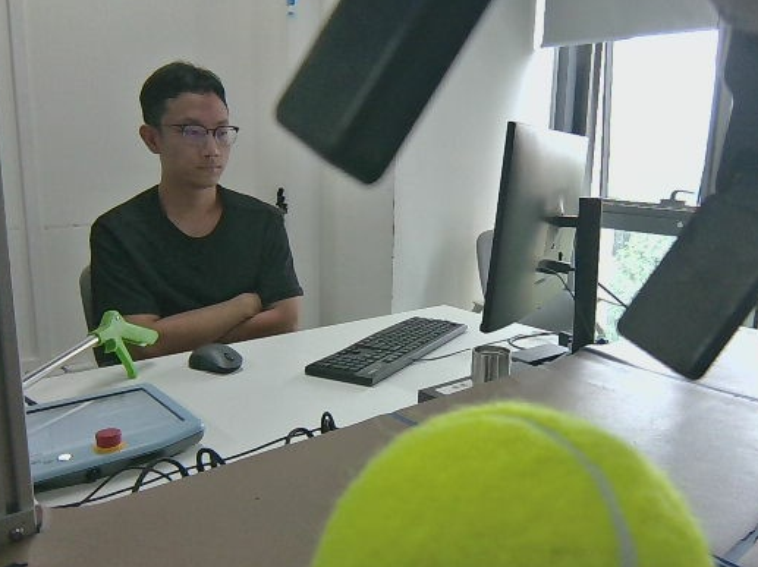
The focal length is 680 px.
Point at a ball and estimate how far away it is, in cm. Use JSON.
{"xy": [506, 526], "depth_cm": 10.3}
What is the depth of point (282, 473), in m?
0.64
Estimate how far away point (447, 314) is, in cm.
177.4
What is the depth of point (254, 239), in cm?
167.2
